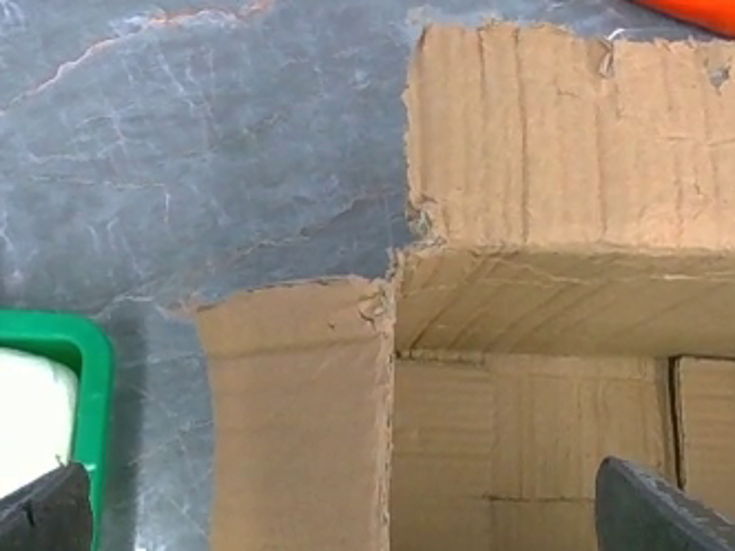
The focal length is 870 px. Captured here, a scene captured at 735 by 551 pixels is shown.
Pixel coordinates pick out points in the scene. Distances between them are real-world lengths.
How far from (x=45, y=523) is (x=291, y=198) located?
0.327 metres

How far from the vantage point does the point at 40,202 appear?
423mm

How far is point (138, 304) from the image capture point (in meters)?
0.417

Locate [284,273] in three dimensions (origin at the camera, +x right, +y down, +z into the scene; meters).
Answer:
(-0.041, 0.000, 0.431)

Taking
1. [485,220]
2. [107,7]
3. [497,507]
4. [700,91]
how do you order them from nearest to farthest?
[485,220] → [700,91] → [497,507] → [107,7]

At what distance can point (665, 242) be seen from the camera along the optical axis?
26.6 cm

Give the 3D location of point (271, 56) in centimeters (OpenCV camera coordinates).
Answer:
(-4.9, -11.1, 45.7)

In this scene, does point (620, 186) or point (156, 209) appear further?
point (156, 209)

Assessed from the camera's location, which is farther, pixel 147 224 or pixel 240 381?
pixel 147 224

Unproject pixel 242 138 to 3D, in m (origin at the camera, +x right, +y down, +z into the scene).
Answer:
(-0.063, -0.068, 0.444)

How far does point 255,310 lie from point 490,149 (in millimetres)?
86

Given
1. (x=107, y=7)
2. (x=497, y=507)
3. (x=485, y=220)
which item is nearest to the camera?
(x=485, y=220)

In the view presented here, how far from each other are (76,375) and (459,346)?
176 mm

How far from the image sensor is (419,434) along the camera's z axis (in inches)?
16.45

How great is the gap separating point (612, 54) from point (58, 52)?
28.4 cm

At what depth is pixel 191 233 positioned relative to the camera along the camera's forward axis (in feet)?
1.407

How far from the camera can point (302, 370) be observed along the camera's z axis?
25.8 centimetres

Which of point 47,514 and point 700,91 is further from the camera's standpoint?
point 700,91

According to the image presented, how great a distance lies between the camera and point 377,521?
9.20 inches

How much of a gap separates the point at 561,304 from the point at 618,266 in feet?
0.178

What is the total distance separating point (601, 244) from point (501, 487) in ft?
0.635

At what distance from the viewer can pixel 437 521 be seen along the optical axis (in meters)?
0.410

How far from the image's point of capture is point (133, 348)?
0.412m
